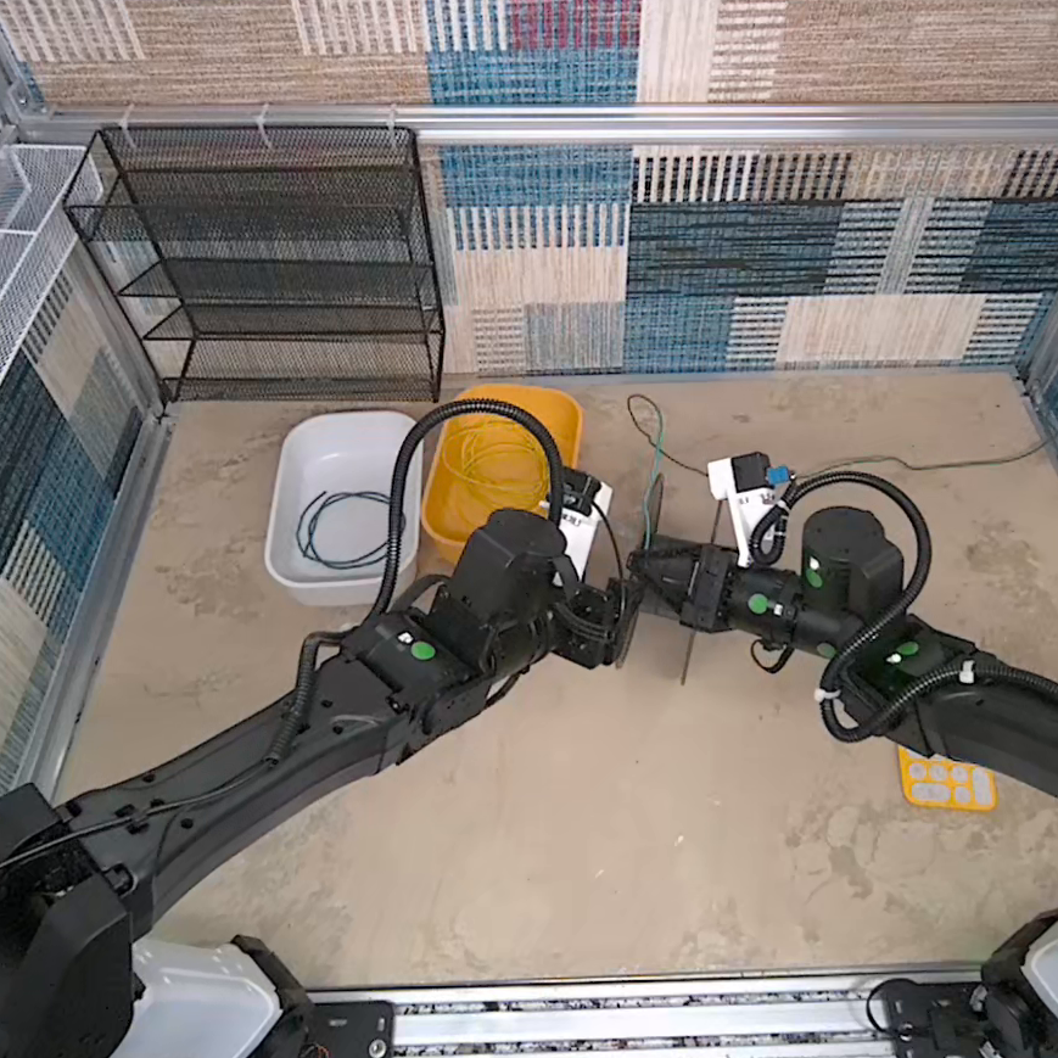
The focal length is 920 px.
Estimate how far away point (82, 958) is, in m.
0.397
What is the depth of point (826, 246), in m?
1.146
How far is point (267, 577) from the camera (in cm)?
96.4
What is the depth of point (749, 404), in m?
1.216
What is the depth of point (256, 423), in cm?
120.2
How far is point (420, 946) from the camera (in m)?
0.795
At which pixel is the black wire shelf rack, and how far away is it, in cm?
(256, 261), 112.3 cm
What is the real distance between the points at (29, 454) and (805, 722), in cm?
85.9
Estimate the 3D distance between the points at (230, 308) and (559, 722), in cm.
65.8
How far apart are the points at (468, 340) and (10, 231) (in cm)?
53.0
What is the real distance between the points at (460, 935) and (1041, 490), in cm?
84.1
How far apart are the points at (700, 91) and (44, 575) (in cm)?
87.9
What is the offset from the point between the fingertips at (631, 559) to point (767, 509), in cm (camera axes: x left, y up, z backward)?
-10.6, 4.6, 5.7
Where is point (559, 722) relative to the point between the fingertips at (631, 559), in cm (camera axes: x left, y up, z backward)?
6.3, -17.9, -13.4
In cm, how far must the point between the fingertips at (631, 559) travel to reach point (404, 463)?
24.7
